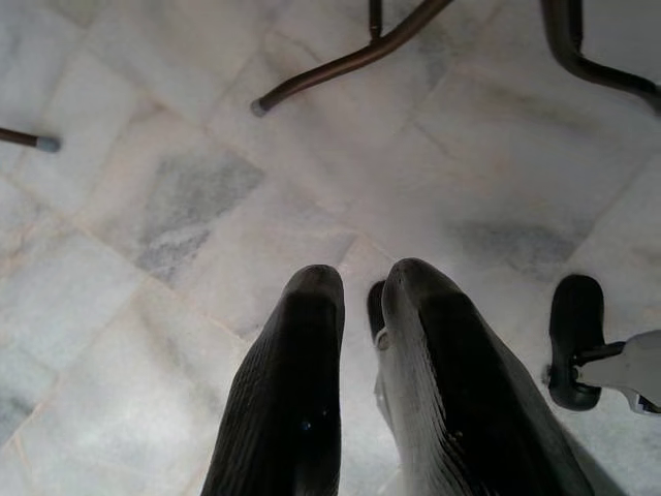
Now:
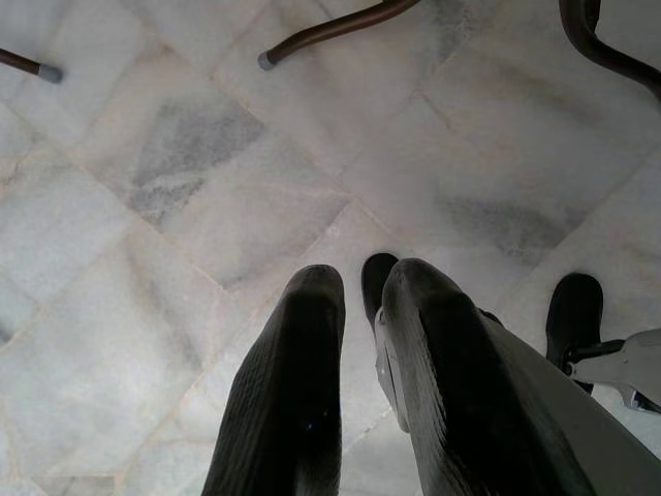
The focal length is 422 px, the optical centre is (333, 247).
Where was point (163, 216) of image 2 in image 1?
[173, 272]
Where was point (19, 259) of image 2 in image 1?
[33, 331]
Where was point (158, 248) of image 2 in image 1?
[171, 304]
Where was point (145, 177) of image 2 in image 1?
[150, 235]
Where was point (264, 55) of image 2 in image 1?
[257, 102]
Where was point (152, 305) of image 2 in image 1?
[171, 362]
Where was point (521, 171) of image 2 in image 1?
[522, 188]
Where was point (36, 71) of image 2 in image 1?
[34, 144]
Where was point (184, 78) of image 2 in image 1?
[179, 133]
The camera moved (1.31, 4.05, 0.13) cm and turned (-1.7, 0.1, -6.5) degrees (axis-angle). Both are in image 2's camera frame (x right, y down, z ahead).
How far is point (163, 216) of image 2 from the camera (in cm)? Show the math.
In image 1: (173, 272)
Lens distortion: small
With the camera's turn undone = (173, 272) rotated by (1.7, -0.1, 6.5) degrees = (171, 241)
Disparity in y = 241 - 216 = 25 px
Pixels from centre = 241 - 247 = -6 px
Depth = (focal length · move down - pixels from centre · move ahead) / disparity = (422 · 4.05 - (-6) · 0.13) / 25 = (1709.1 - (-0.78)) / 25 = 1709.88 / 25 = 68.4 cm
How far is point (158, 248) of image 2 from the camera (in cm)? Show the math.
In image 1: (171, 304)
Lens distortion: small
With the camera's turn undone = (171, 304) rotated by (1.7, -0.1, 6.5) degrees = (166, 273)
Disparity in y = 273 - 248 = 25 px
Pixels from centre = 273 - 247 = 26 px
Depth = (focal length · move down - pixels from centre · move ahead) / disparity = (422 · 4.05 - 26 · 0.13) / 25 = (1709.1 - 3.38) / 25 = 1705.72 / 25 = 68.2 cm
